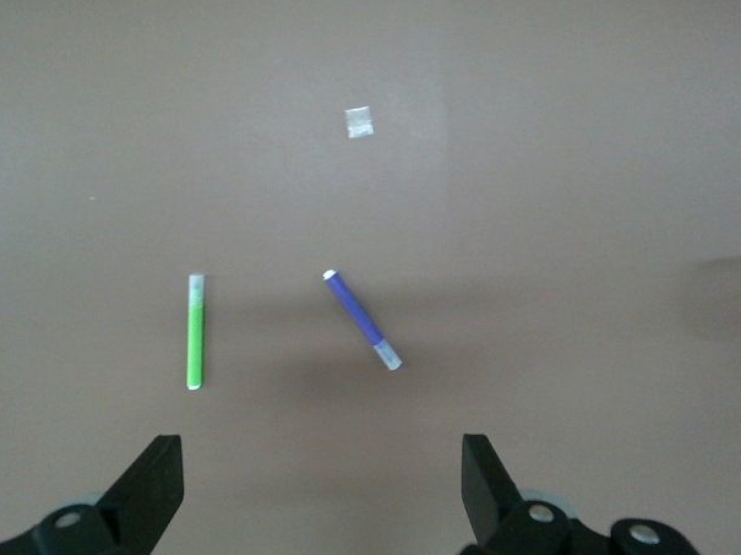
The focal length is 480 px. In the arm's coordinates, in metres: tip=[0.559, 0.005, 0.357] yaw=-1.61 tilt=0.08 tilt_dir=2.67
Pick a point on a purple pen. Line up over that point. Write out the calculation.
Purple pen: at (331, 276)
Where the gripper would land: (354, 269)
Error right in the image ≈ -0.026 m
Error up in the image ≈ -0.006 m
Image right, in the arm's axes = (cos(yaw), sin(yaw)) = (cos(-1.61), sin(-1.61)) = (-0.039, -0.999)
Image up, in the arm's axes = (-sin(yaw), cos(yaw)) = (0.999, -0.039)
Move = error right × image right + error up × image up = -0.026 × (-0.039, -0.999) + (-0.006) × (0.999, -0.039) = (-0.005, 0.026) m
New position = tip + move = (0.559, 0.005) + (-0.005, 0.026) = (0.554, 0.031) m
Distance to move = √((-0.005)² + 0.026²) = 0.026 m
Already lined up (within 0.02 m)? 0.026 ≥ 0.02, so no
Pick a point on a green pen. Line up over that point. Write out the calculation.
Green pen: at (195, 279)
Where the gripper would land: (354, 269)
Error right in the image ≈ -0.179 m
Error up in the image ≈ -0.010 m
Image right, in the arm's axes = (cos(yaw), sin(yaw)) = (cos(-1.61), sin(-1.61)) = (-0.039, -0.999)
Image up, in the arm's axes = (-sin(yaw), cos(yaw)) = (0.999, -0.039)
Move = error right × image right + error up × image up = -0.179 × (-0.039, -0.999) + (-0.010) × (0.999, -0.039) = (-0.003, 0.179) m
New position = tip + move = (0.559, 0.005) + (-0.003, 0.179) = (0.556, 0.184) m
Distance to move = √((-0.003)² + 0.179²) = 0.179 m
Already lined up (within 0.02 m)? 0.179 ≥ 0.02, so no
